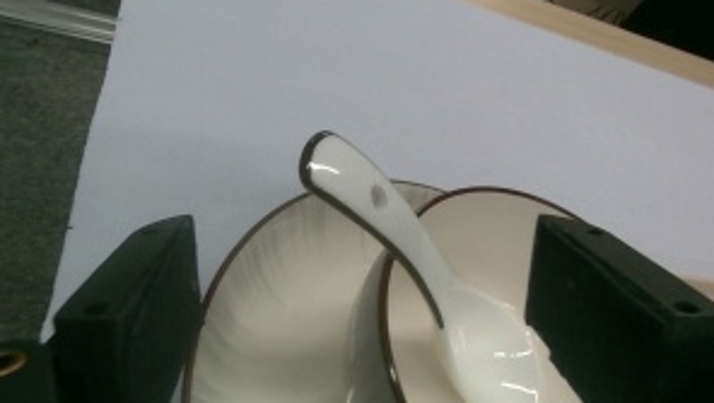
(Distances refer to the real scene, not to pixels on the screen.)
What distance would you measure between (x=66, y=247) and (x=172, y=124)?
74 mm

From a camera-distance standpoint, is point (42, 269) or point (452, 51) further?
point (42, 269)

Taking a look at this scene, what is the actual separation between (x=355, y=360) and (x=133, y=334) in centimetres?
7.3

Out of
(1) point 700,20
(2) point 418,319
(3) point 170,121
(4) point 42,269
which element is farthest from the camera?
(1) point 700,20

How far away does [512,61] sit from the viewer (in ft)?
1.28

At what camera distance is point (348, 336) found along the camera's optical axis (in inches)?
5.41

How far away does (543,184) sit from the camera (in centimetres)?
31.7

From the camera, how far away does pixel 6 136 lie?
860 millimetres

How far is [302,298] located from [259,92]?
0.12 meters

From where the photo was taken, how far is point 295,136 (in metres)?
0.25

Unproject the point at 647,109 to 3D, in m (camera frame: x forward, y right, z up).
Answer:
(0.438, 0.231, 0.073)

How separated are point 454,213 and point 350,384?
63mm

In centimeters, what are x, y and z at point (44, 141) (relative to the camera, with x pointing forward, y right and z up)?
(88.7, -55.9, 10.8)

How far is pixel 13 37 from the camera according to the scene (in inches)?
38.91

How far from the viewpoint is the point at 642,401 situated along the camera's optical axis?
0.249 feet

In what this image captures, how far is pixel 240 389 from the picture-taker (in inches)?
6.25

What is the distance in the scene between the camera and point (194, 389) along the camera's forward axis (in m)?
0.14

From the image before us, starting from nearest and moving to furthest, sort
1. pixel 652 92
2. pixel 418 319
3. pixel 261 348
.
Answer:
1. pixel 261 348
2. pixel 418 319
3. pixel 652 92

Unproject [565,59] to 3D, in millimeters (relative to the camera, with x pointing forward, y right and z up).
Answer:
(430, 163, 112)

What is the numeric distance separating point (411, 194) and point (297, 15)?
0.15m

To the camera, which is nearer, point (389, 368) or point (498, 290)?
point (389, 368)

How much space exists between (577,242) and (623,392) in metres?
0.03

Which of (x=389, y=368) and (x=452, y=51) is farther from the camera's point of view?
(x=452, y=51)
